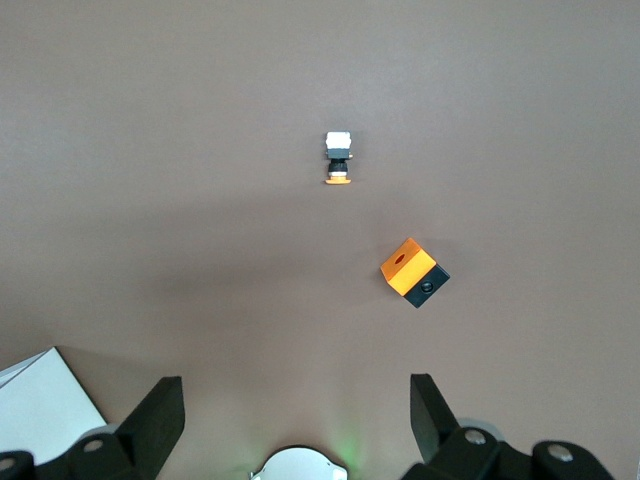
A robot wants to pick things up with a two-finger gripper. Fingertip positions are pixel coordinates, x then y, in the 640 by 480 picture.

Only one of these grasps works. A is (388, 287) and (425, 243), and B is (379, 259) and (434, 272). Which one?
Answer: A

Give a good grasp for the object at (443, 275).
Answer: [[392, 290], [432, 250]]

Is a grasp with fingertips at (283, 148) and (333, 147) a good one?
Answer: No

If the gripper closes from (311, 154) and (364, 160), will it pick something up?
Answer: Yes

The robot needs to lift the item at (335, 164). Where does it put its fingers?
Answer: [[320, 158], [357, 157]]

